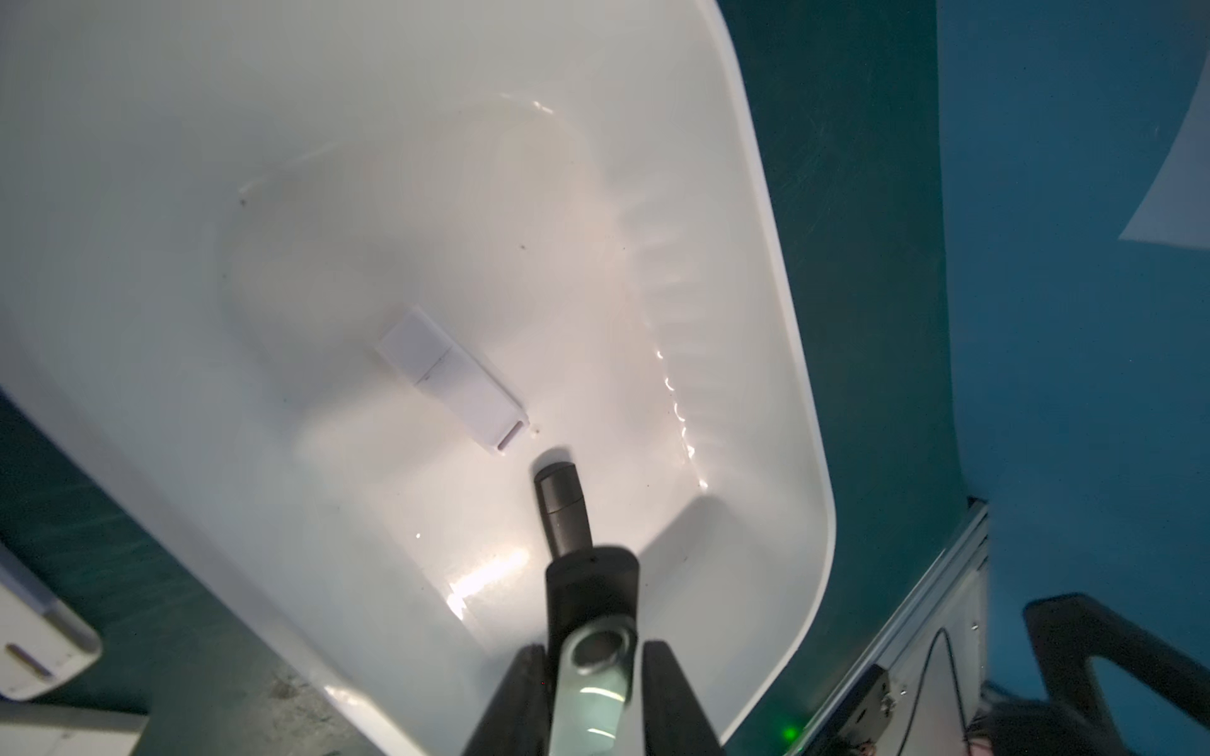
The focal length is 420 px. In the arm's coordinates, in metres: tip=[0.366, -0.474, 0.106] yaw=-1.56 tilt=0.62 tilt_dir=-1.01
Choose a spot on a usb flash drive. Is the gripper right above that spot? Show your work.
Usb flash drive: at (589, 583)
Spot straight below the gripper: (601, 631)
Offset right in the picture ≈ -0.007 m
Offset up in the picture ≈ 0.017 m
Picture right, in the arm's axes = (cos(yaw), sin(yaw)) = (cos(-1.56), sin(-1.56)) = (0.011, -1.000)
Picture up, in the arm's axes = (-sin(yaw), cos(yaw)) = (1.000, 0.011)
Move = offset right × picture right + offset up × picture up = -0.007 × (0.011, -1.000) + 0.017 × (1.000, 0.011) = (0.017, 0.007) m
New position = tip + move = (0.366, -0.474) + (0.017, 0.007) = (0.383, -0.467) m
Distance to move = √(0.017² + 0.007²) = 0.018 m
Lined up (within 0.02 m)? 0.018 < 0.02, so yes
